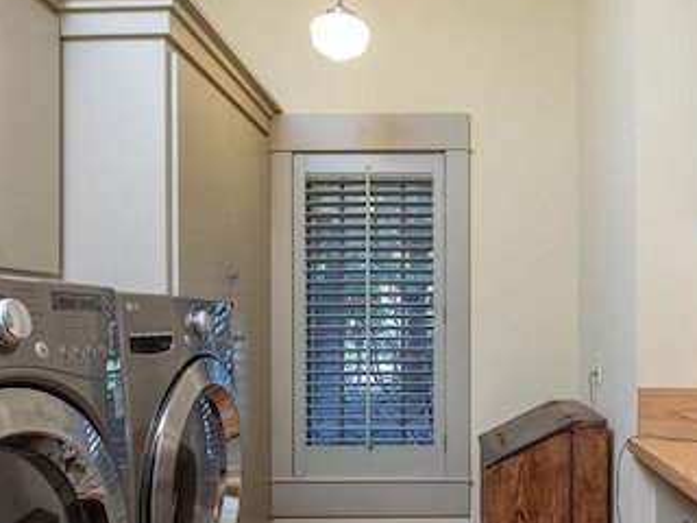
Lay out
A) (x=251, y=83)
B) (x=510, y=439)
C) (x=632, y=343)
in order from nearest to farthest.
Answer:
(x=632, y=343)
(x=510, y=439)
(x=251, y=83)

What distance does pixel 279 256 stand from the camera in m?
2.78

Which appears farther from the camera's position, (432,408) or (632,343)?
(432,408)

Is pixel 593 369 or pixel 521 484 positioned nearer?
pixel 521 484

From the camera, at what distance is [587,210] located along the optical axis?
2.41m

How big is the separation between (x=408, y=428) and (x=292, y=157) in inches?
50.3

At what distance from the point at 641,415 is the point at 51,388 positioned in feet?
4.82

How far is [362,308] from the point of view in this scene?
271 cm

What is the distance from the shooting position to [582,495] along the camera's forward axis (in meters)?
1.83

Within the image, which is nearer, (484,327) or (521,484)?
(521,484)

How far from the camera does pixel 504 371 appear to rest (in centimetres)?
259

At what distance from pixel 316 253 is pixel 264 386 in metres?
0.61

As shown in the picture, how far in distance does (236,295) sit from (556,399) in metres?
1.39

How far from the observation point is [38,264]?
1.84 m

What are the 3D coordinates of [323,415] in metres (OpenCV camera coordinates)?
(-0.10, 0.68, 2.69)

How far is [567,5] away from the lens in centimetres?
268

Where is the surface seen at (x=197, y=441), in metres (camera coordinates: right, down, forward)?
(-0.35, 0.44, 1.52)

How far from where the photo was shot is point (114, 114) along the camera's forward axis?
1949mm

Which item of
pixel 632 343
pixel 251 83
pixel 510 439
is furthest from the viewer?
pixel 251 83

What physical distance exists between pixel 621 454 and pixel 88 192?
176 cm

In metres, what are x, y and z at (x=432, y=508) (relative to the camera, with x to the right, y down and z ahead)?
(0.37, 1.08, 2.56)

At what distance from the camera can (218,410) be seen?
1661 millimetres

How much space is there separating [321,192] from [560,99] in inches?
44.1
